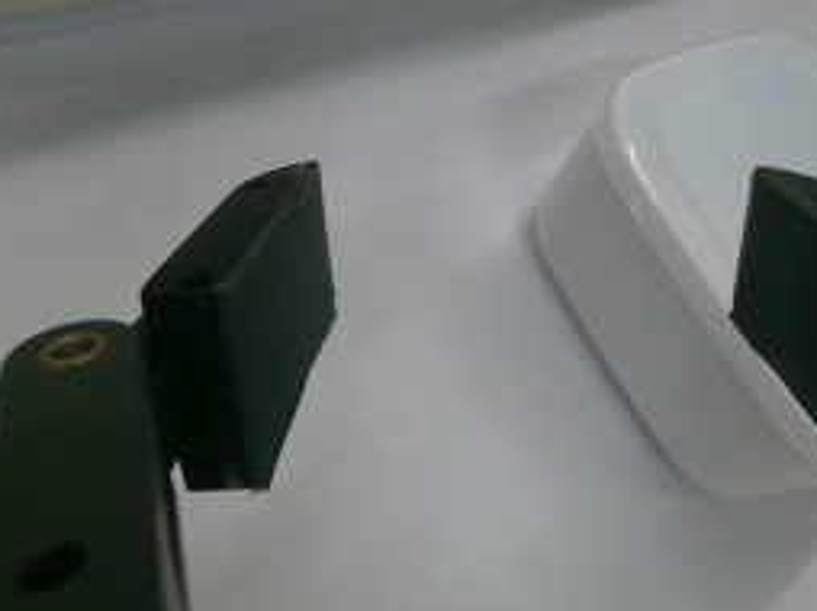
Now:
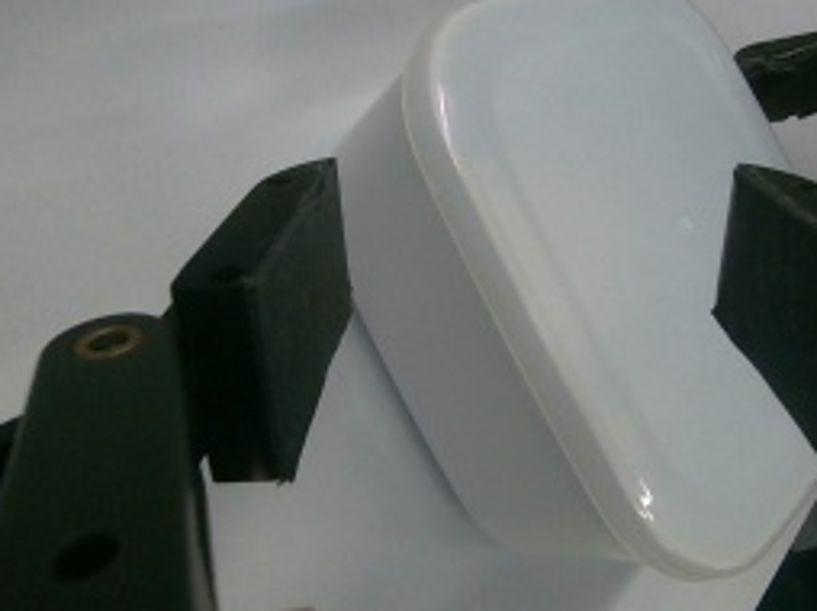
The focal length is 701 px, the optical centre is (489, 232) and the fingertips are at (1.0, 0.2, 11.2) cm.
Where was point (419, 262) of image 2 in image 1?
[624, 265]
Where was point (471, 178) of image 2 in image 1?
[662, 202]
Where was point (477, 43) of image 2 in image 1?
[649, 98]
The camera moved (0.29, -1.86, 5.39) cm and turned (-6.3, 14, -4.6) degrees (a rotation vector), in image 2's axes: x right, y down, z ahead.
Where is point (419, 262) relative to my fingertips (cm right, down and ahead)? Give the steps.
Match in image 1: (624, 265)
Lens distortion: small
Corrected for the turn = (624, 265) rotated by (6.3, -14, 4.6) degrees = (451, 191)
Disparity in y = 191 - 262 = -71 px
Pixels from centre = 191 - 232 = -41 px
Depth = (focal length · move down - pixels from centre · move ahead) / disparity = (701 · (-1.86) - (-41) · 5.39) / (-71) = (-1303.86 - (-220.99)) / (-71) = -1082.87 / (-71) = 15.3 cm
Right of the camera = (x - centre x) · depth / focal length = (419 - 489) · 15.3 / 701 = -1.5 cm
Down from the camera = (y - centre y) · depth / focal length = (262 - 232) · 15.3 / 701 = 0.7 cm
Offset = (right, down, depth) - fingertips = (-1.5, 0.7, 15.3) - (1.0, 0.2, 11.2) = (-2.5, 0.5, 4.1) cm
Between the fingers? no
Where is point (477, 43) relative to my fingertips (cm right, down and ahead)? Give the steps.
Match in image 1: (649, 98)
Lens distortion: small
Corrected for the turn = (649, 98) rotated by (6.3, -14, 4.6) degrees = (490, 27)
Disparity in y = 27 - 43 = -16 px
Pixels from centre = 27 - 232 = -205 px
Depth = (focal length · move down - pixels from centre · move ahead) / disparity = (701 · (-1.86) - (-205) · 5.39) / (-16) = (-1303.86 - (-1104.95)) / (-16) = -198.91 / (-16) = 12.4 cm
Right of the camera = (x - centre x) · depth / focal length = (477 - 489) · 12.4 / 701 = -0.2 cm
Down from the camera = (y - centre y) · depth / focal length = (43 - 232) · 12.4 / 701 = -3.3 cm
Offset = (right, down, depth) - fingertips = (-0.2, -3.3, 12.4) - (1.0, 0.2, 11.2) = (-1.2, -3.5, 1.2) cm
Between the fingers? no
